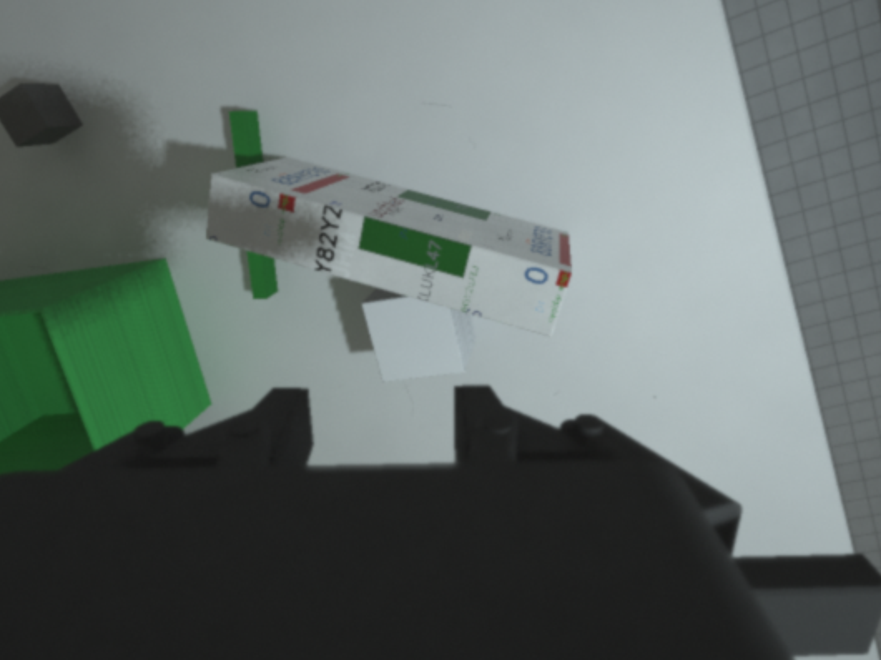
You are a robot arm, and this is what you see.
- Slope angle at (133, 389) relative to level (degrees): 90
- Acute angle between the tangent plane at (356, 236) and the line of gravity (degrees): 90
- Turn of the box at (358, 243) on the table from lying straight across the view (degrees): 13
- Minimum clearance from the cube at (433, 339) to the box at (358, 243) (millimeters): 4
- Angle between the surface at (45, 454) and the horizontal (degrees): 90
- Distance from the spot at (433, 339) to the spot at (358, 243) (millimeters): 68
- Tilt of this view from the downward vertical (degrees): 25
